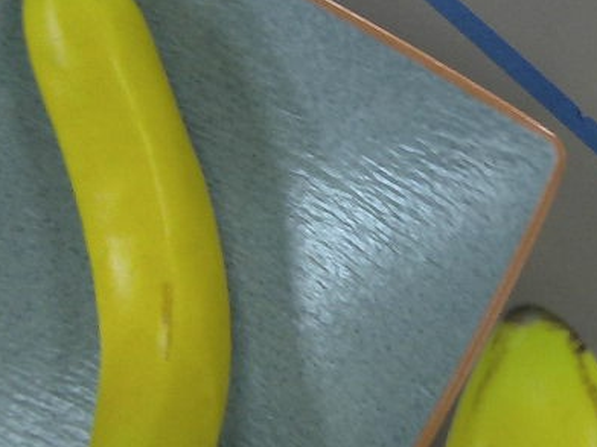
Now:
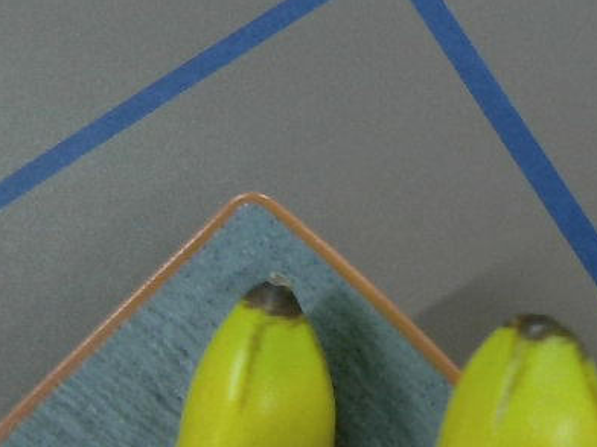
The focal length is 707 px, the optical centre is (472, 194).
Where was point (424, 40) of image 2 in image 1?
out of view
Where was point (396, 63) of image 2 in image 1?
out of view
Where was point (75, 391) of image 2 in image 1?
out of view
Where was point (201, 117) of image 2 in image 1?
out of view
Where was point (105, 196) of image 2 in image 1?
out of view
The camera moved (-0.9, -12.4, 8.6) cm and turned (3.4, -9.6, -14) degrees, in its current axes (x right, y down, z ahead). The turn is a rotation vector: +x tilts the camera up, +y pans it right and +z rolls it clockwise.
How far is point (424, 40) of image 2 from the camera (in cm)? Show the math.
Same point in image 1: out of view, so can't triangulate
Estimated depth ≈ 26.4 cm
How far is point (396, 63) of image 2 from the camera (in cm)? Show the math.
Same point in image 1: out of view, so can't triangulate
Estimated depth ≈ 26.4 cm
